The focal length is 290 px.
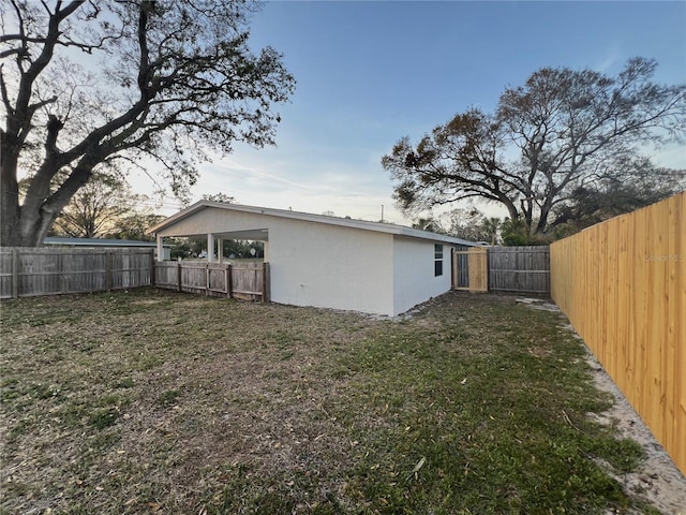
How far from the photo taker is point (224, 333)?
575 centimetres

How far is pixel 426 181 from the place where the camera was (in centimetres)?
2116

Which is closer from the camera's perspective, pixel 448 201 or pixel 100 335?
pixel 100 335

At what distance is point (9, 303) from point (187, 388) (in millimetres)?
9302

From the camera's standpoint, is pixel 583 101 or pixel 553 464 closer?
pixel 553 464

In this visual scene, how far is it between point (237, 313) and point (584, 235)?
7.53m

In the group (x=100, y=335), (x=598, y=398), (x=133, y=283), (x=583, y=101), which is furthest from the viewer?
(x=583, y=101)

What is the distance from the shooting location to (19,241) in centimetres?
1107

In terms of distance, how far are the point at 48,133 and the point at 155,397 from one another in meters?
14.0

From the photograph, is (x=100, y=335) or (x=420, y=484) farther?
(x=100, y=335)

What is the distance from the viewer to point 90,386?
3443 millimetres

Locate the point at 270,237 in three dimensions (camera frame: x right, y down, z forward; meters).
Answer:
(-2.30, -0.63, 9.34)

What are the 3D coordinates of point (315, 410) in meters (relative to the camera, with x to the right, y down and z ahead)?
(-0.27, 1.53, 2.95)

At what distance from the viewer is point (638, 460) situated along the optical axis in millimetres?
2184

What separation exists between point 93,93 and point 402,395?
1604cm

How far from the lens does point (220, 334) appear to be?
5672 millimetres

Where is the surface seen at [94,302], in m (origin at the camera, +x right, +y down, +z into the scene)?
(-7.63, 1.37, 9.04)

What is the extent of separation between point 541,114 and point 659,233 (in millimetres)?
19736

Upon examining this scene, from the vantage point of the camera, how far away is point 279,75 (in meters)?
13.0

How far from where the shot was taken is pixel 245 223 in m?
10.3

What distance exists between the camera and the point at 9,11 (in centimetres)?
1034

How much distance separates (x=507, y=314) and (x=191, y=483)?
7.66m

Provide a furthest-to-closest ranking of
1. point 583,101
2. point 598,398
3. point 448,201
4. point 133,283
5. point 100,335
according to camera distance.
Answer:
point 448,201
point 583,101
point 133,283
point 100,335
point 598,398
